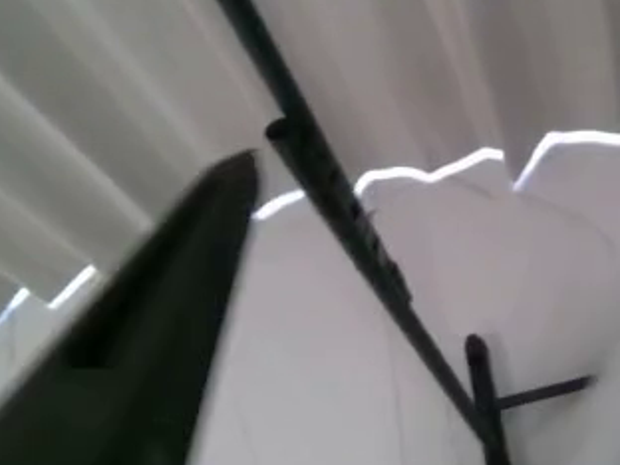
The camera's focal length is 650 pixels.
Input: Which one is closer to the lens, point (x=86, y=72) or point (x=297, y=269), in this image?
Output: point (x=86, y=72)
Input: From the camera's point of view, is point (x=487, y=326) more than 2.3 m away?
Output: Nope
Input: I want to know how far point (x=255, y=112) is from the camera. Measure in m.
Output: 1.25
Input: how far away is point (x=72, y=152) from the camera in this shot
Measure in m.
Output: 1.30
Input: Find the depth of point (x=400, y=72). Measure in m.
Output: 1.20
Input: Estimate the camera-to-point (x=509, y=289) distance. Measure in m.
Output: 1.16
